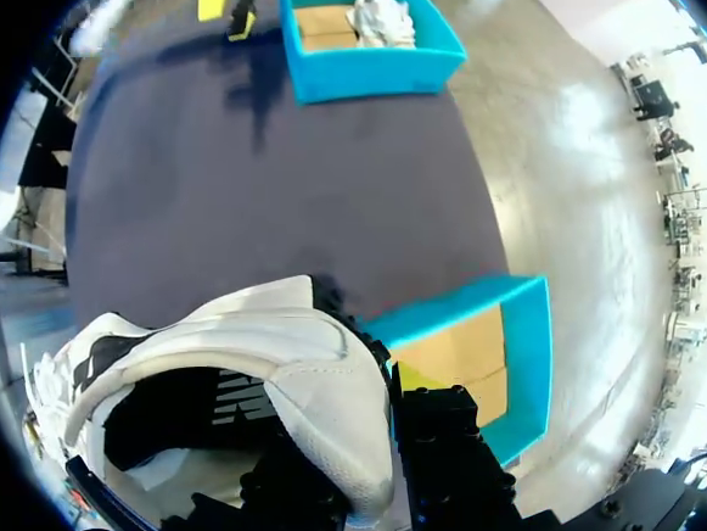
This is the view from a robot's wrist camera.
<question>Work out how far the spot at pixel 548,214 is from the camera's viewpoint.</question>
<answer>About 146.1cm</answer>
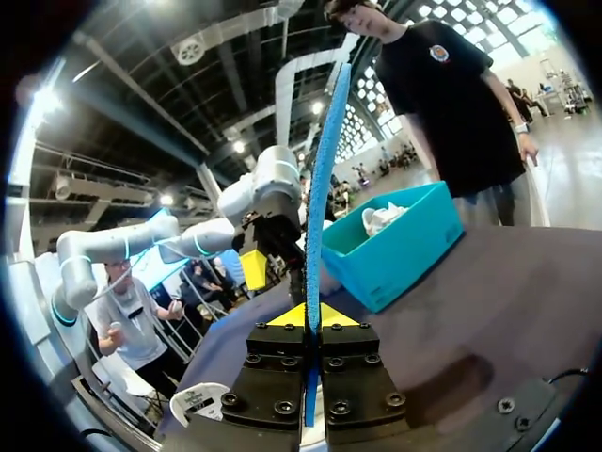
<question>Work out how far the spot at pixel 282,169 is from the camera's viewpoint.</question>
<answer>About 36.2cm</answer>
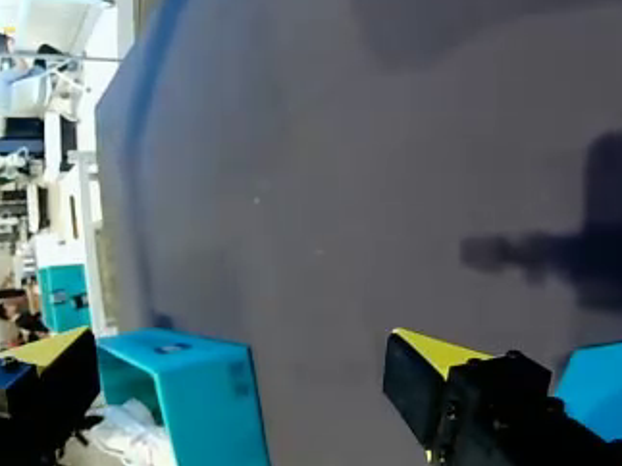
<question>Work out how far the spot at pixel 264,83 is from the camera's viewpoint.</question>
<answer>About 47.2cm</answer>
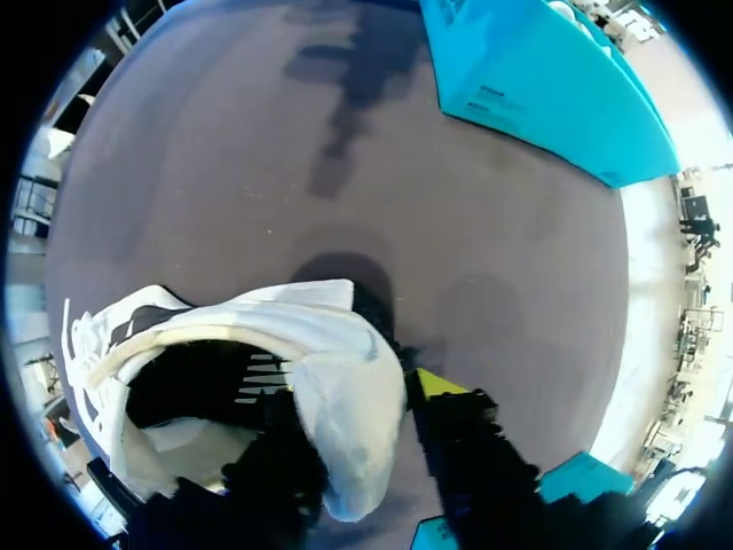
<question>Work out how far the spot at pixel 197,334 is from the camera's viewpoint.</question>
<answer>About 6.7cm</answer>
